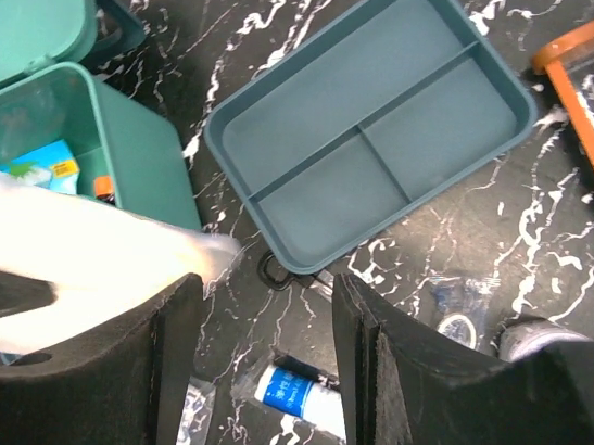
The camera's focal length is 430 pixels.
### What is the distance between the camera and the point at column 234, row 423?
367 millimeters

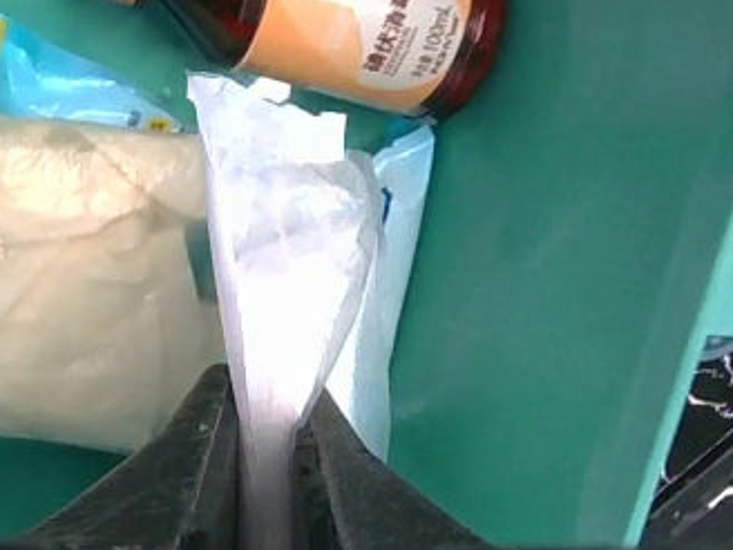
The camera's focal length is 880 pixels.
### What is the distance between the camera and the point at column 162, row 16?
217 millimeters

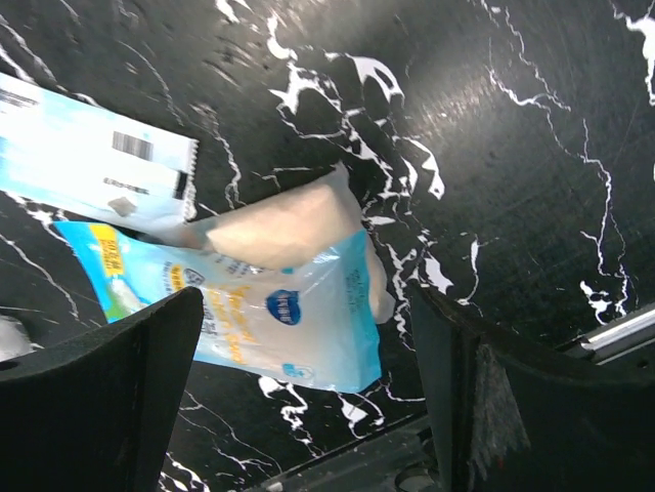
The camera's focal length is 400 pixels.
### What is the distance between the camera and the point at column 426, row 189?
202 millimeters

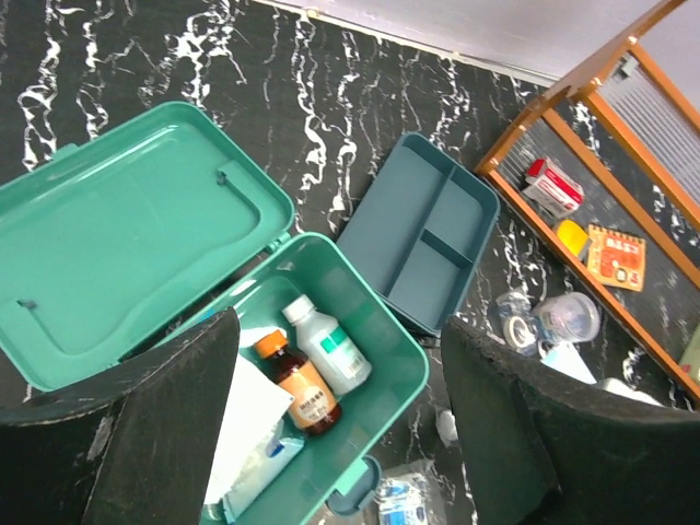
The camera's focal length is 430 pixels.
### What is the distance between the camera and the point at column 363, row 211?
498 millimeters

